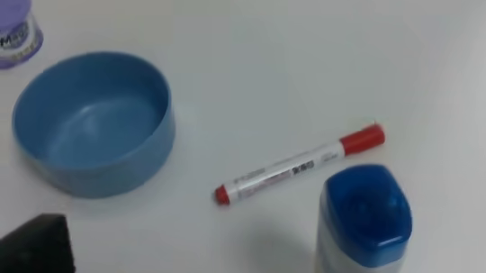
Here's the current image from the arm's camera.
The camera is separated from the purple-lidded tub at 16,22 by 458 millimetres.
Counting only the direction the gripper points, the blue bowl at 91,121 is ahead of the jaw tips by 310 millimetres.
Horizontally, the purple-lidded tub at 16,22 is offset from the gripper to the left.
